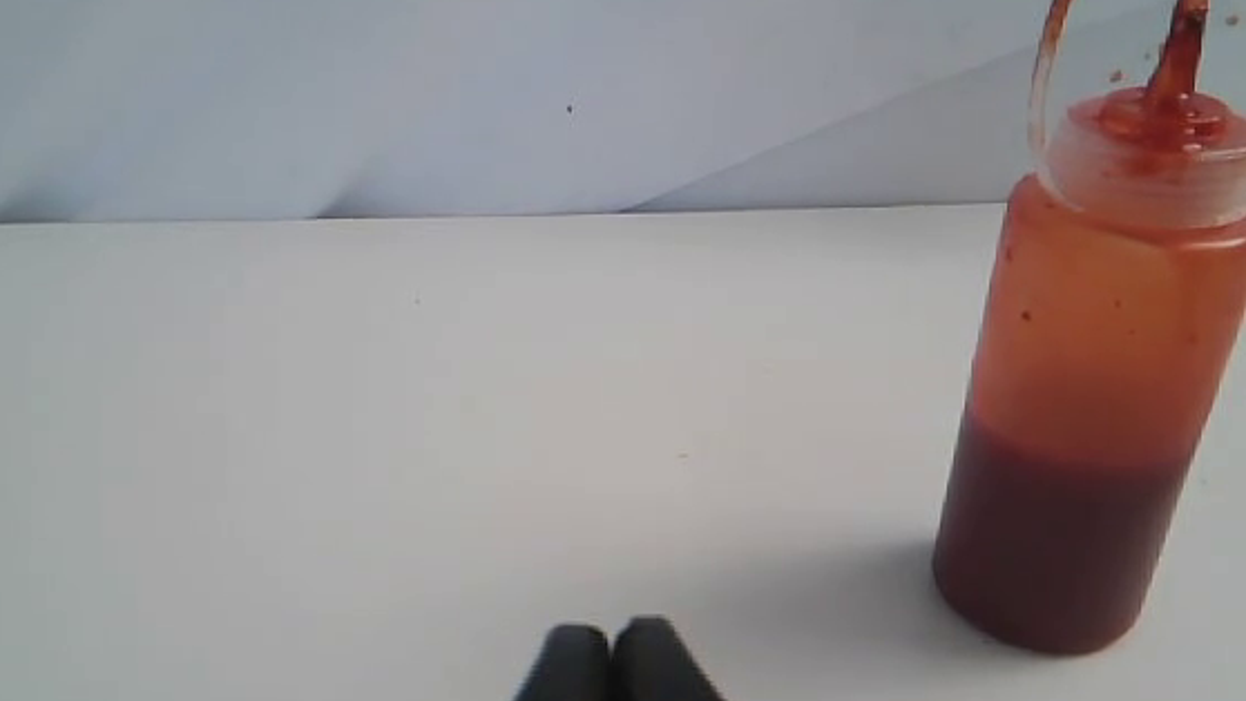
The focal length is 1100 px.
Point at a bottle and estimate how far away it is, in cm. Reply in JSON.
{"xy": [1135, 239], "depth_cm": 29.9}
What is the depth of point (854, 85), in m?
0.68
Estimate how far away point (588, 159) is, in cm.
69.1
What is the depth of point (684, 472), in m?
0.47
